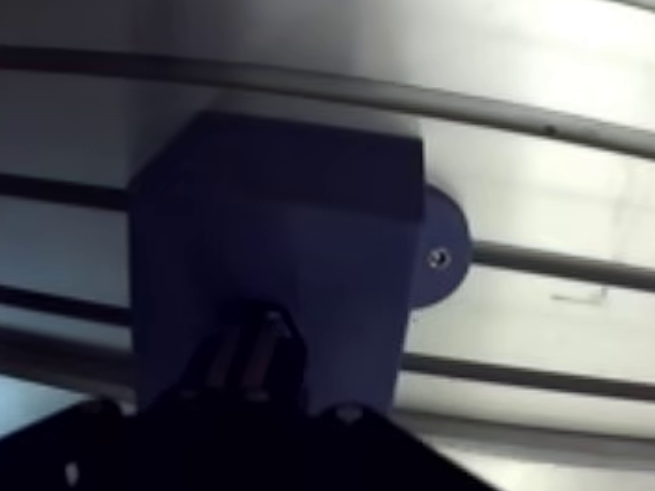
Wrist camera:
Input: Where along the depth axis is point (188, 53), counting from the camera, in cm? Just the number.
Output: 22.5
Input: How much distance separates the camera from point (190, 149), in cm? Just the number.
Output: 19.9
Input: How far from point (486, 324) is point (86, 188), in cm? Just the number.
Output: 15.6
Input: Depth-wise, point (159, 384) or point (86, 188): which comes first?
Output: point (159, 384)
Input: So how far away from us is point (490, 121) in this picture, in cm? Just the number.
Output: 22.9
Input: Please report the distance between the lens and point (486, 324). [cm] Just the number.
Output: 25.6
